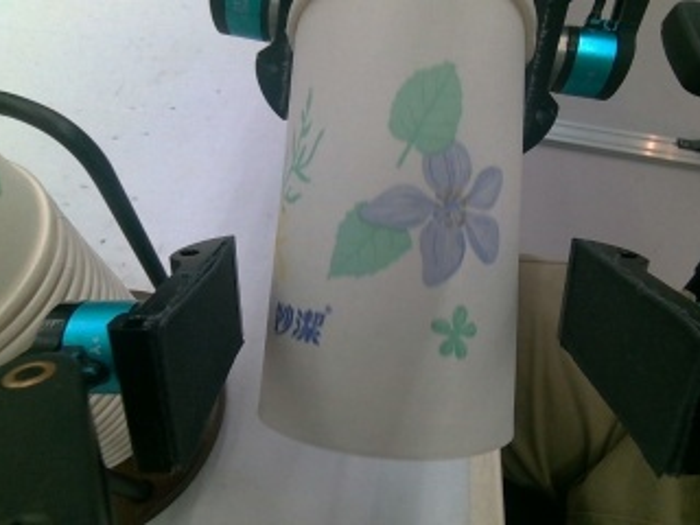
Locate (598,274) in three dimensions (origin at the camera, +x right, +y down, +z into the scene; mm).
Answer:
(48, 2, 91)

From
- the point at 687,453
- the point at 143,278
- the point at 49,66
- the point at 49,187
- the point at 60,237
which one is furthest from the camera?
the point at 49,66

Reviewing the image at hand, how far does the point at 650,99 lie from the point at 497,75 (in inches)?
59.14

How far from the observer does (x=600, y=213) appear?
1081mm

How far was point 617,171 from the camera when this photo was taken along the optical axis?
1.153 m

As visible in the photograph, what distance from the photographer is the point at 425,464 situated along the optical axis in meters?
0.203

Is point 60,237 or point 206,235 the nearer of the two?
point 60,237

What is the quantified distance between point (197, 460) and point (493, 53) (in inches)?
7.21

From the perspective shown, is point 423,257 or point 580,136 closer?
point 423,257

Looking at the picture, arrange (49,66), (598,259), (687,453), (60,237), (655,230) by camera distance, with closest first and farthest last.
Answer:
(687,453)
(598,259)
(60,237)
(49,66)
(655,230)

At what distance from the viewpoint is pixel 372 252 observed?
3.57 inches

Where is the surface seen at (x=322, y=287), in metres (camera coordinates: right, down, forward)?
(-0.005, 0.005, 0.093)

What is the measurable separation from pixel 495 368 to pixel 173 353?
62 millimetres

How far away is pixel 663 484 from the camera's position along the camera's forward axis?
0.904 feet

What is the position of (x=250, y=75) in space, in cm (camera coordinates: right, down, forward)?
(-7.1, -13.4, 34.2)

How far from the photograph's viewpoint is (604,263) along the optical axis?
8.9 centimetres

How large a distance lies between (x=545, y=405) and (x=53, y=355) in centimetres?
32.6

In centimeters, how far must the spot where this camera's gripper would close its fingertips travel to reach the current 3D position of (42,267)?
9.0

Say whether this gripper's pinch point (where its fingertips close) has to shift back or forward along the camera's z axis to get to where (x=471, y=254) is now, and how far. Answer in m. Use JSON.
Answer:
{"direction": "back", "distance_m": 0.021}

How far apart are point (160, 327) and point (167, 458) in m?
0.022

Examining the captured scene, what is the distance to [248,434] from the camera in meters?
0.209

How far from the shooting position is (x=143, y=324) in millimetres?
72

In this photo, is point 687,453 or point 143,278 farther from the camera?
point 143,278

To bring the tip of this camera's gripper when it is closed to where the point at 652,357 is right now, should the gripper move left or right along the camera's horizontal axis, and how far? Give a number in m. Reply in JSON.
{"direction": "right", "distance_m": 0.038}

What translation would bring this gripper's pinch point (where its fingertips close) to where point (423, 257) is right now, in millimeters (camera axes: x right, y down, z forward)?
(2, -8, -23)

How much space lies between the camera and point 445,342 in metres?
0.090
